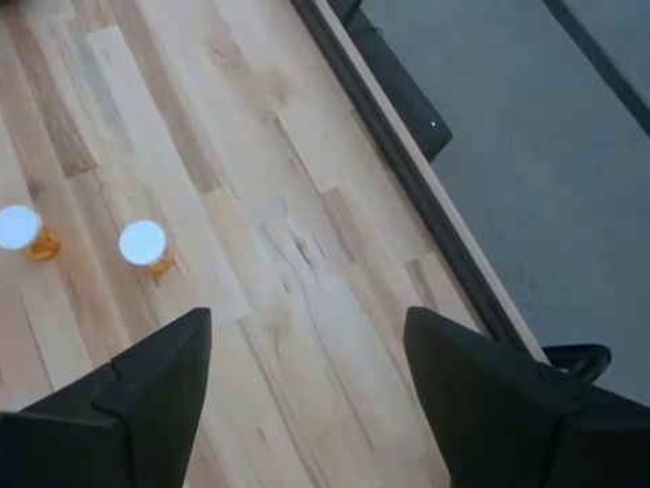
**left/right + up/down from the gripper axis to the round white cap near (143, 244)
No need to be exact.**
The gripper should go 13 cm left and 9 cm down.

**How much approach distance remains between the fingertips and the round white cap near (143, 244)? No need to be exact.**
31 cm or so.

